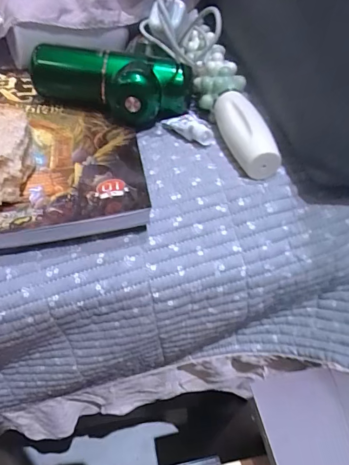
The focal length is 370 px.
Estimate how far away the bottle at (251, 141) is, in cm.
27.3
